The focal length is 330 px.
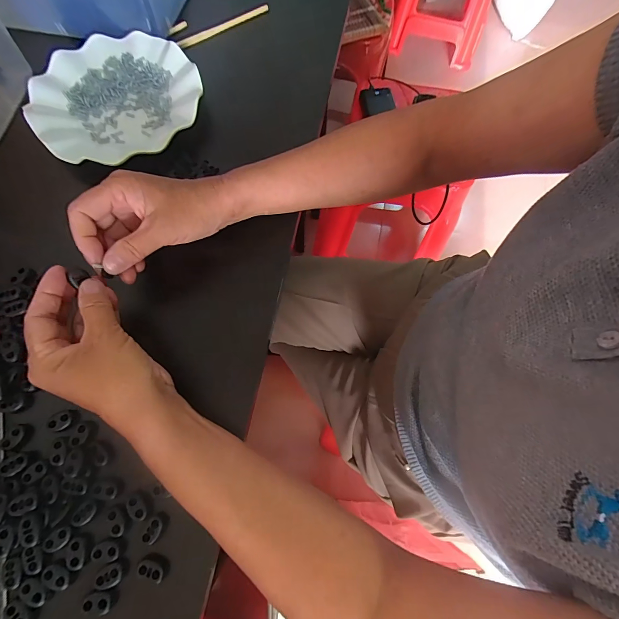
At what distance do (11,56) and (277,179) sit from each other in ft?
1.263

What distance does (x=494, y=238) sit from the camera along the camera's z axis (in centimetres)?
131.3

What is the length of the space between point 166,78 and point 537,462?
51.6 centimetres

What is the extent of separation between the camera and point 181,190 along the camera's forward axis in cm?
27.4

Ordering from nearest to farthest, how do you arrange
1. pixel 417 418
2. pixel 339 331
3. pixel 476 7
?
pixel 417 418 < pixel 339 331 < pixel 476 7

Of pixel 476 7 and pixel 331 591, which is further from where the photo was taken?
pixel 476 7

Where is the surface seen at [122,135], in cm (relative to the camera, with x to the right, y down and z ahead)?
(-21.2, -19.7, 37.4)

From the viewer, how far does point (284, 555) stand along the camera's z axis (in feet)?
0.683

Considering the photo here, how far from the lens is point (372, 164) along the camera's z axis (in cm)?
31.9

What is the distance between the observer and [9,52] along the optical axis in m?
0.390

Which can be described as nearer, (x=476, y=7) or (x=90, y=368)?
(x=90, y=368)

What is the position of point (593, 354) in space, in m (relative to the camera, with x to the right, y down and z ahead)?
(0.160, 0.025, 0.186)

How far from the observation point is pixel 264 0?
1.484ft

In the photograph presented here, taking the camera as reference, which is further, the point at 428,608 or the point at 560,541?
the point at 428,608

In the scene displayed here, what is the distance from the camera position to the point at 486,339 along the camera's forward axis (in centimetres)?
25.4

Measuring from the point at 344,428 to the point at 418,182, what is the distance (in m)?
0.330

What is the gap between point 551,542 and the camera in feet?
0.504

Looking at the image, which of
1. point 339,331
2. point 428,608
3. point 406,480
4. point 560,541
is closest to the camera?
point 560,541

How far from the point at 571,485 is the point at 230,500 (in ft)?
0.640

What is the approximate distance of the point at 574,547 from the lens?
146 millimetres

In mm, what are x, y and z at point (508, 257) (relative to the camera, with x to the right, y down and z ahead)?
(163, -42, 271)

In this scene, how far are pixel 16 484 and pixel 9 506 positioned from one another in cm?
1.6

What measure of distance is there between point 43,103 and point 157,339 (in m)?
0.302
